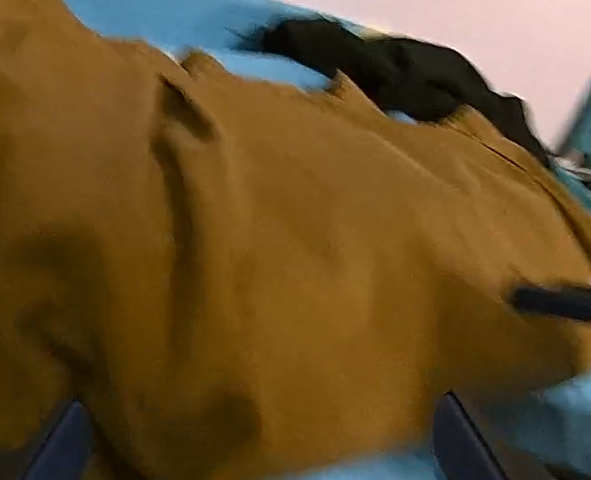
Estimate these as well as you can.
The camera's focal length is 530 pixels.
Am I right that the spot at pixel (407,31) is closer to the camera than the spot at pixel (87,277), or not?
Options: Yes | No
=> No
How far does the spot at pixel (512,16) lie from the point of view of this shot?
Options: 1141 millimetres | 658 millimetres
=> 658 millimetres
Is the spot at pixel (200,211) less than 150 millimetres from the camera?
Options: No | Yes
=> No
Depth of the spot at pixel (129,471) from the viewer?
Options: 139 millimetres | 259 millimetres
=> 139 millimetres
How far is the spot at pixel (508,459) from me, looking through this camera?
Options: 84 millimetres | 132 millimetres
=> 84 millimetres
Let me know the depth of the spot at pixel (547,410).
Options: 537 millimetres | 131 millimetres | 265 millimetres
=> 265 millimetres
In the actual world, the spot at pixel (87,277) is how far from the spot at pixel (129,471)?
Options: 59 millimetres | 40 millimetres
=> 59 millimetres
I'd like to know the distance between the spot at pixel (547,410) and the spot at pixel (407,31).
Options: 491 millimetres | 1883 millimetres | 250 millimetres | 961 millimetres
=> 491 millimetres
